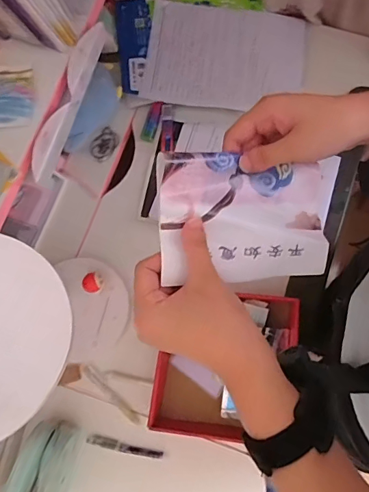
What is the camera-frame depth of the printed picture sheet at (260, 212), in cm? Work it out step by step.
Edge pixels: (158, 217), (326, 217)
Real size across the view ≈ 13.5 cm
Size in pixels = 326 - 158 = 168 px
Focal length ≈ 410 px
Distance from the camera = focal length × real size / size in pixels = 410 × 13.5 / 168 = 32.9 cm
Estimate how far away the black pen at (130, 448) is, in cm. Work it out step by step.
Edge pixels: (87, 437), (163, 457)
Real size across the view ≈ 12.6 cm
Size in pixels = √((163 - 87)² + (457 - 437)²) = 79 px
Distance from the camera = focal length × real size / size in pixels = 410 × 12.6 / 79 = 65.4 cm
